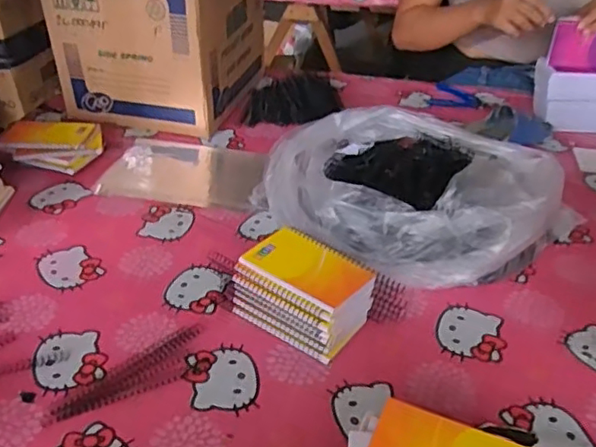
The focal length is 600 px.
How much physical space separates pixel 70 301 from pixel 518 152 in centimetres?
61.8

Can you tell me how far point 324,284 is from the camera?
636mm

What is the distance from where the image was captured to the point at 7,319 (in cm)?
67.0

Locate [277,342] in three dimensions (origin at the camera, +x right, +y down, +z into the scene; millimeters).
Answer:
(-22, 130, 654)

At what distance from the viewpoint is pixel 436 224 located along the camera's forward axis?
0.716 meters

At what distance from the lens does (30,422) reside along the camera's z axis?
22.01 inches

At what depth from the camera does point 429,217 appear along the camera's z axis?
2.363 ft

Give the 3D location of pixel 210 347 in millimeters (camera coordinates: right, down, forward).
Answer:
(-95, 134, 646)

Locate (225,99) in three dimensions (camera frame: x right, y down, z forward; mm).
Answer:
(-135, -231, 1106)

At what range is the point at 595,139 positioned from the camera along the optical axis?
44.30 inches

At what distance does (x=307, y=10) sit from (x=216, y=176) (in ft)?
4.481

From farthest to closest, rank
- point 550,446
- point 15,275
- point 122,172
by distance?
1. point 122,172
2. point 15,275
3. point 550,446

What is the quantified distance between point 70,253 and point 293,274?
1.052 feet

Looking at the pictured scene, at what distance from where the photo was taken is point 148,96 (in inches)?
41.33

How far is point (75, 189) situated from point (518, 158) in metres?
0.652

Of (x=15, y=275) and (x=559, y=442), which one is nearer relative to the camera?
(x=559, y=442)

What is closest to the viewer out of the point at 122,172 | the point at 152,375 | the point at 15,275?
the point at 152,375

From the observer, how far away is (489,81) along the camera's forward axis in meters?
1.283

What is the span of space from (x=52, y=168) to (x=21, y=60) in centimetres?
194.6

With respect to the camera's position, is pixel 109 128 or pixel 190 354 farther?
pixel 109 128

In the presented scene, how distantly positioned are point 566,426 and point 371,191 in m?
0.332

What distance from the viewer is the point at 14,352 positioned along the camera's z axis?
63.2cm

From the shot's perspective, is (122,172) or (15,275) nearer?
(15,275)
